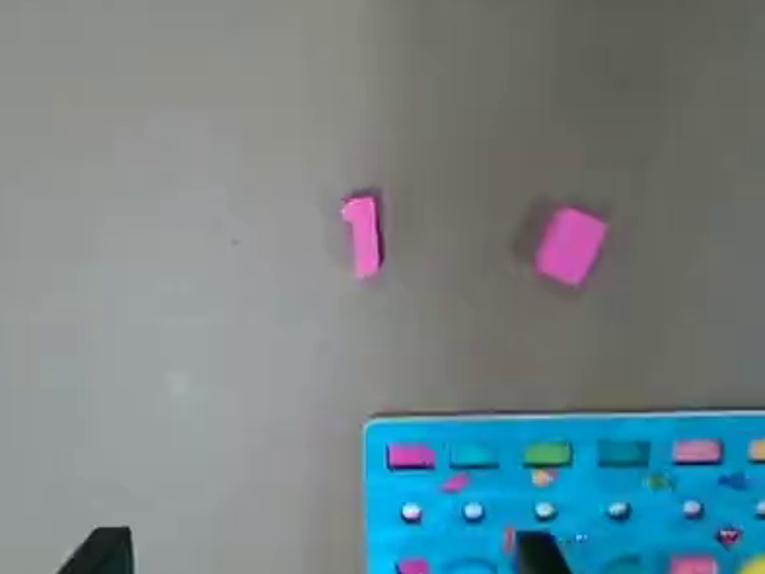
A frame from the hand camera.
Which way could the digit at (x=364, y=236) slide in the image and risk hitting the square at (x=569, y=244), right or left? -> right
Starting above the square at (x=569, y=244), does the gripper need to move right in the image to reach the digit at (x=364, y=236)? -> no
